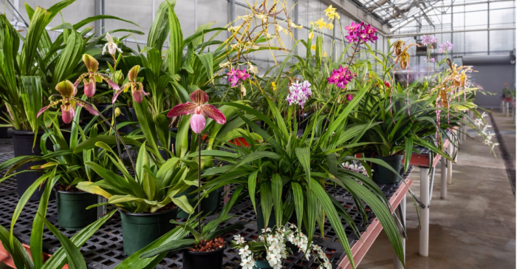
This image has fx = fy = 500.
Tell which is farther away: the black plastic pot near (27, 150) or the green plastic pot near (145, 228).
The black plastic pot is farther.
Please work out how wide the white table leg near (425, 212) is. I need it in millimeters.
49 millimeters
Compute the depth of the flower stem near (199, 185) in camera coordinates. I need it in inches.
It's roughly 43.8 inches from the lens.
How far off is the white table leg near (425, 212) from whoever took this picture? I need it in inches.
116.0 inches.
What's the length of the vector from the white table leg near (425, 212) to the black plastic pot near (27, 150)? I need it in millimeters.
Around 2221 millimeters, point to point.
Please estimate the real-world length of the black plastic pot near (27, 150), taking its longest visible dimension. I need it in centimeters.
close to 23.0 centimeters
